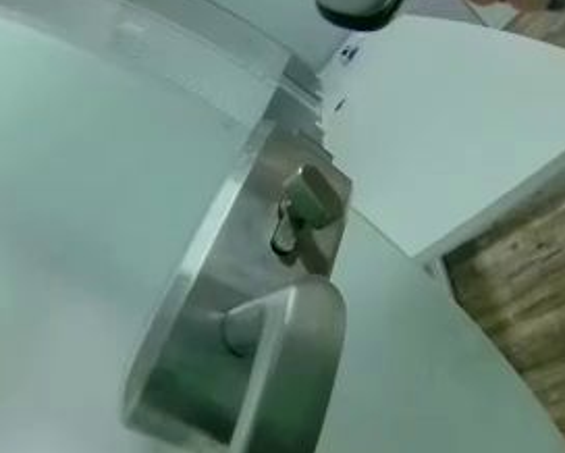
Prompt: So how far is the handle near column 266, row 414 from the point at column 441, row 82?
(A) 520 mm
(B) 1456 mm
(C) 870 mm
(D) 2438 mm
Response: C

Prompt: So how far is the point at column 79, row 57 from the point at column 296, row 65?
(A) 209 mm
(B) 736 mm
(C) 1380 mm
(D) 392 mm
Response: C

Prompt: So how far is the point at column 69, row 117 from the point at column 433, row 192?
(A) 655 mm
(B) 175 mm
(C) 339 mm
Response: A

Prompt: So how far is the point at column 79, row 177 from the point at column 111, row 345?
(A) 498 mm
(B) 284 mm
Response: B

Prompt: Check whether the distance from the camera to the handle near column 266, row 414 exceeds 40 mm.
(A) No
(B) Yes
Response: B

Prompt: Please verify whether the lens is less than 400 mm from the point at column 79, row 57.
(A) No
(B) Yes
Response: A

